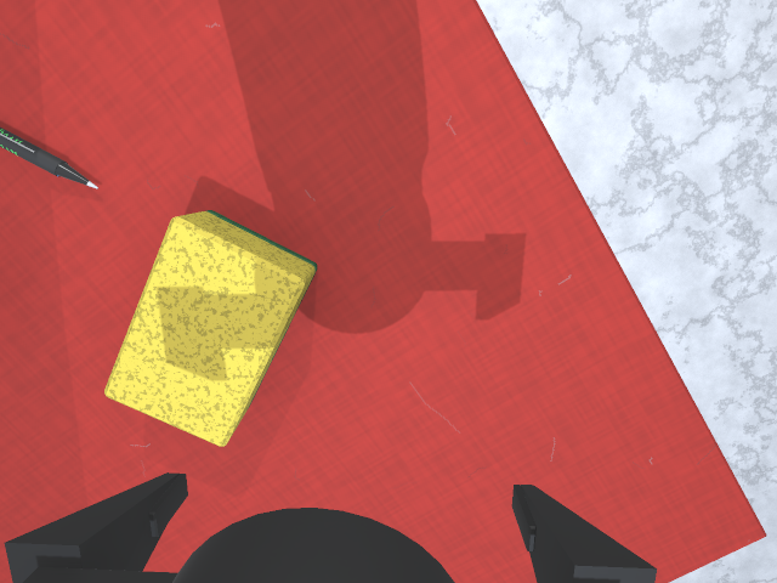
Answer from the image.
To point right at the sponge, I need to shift 6.4 cm left and 4.3 cm up.
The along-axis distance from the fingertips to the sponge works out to 4.5 cm.
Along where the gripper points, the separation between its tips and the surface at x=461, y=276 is 8.5 cm.
